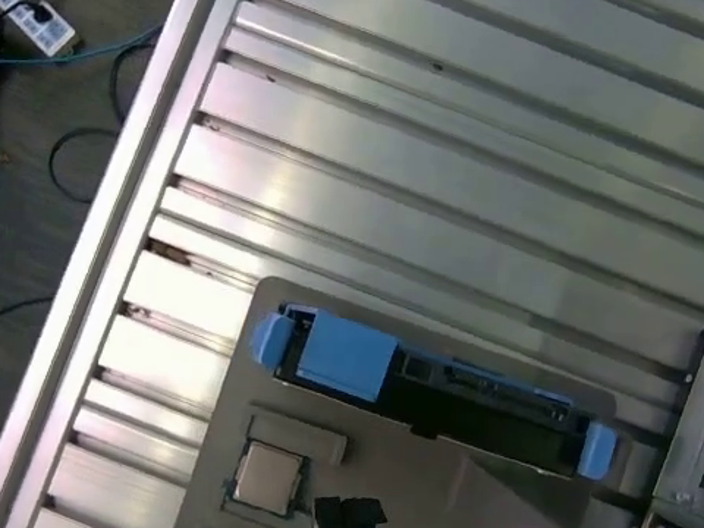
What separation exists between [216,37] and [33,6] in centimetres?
106.6

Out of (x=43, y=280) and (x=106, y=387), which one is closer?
(x=106, y=387)

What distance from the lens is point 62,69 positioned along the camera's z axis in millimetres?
1175

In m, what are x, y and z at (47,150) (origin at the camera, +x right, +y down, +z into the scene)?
(-0.622, -0.234, 1.158)

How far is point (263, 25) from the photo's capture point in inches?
13.86

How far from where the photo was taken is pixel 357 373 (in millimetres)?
177

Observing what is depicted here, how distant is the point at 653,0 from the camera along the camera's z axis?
0.374m

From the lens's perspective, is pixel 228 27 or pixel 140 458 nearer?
pixel 140 458

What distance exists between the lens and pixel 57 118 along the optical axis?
3.824 feet

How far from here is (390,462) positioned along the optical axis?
323mm

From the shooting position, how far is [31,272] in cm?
113.3

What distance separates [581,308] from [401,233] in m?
0.115

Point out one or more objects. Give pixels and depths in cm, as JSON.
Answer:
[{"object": "grey fixture", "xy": [487, 486], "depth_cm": 32.8}, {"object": "slatted aluminium table", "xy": [456, 118], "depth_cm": 35.7}]

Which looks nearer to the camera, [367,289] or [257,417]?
[257,417]

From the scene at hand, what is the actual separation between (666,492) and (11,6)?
135.2cm

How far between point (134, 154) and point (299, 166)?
97 mm

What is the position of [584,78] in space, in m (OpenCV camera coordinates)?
(0.138, -0.110, 0.366)

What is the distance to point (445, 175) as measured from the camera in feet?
1.157
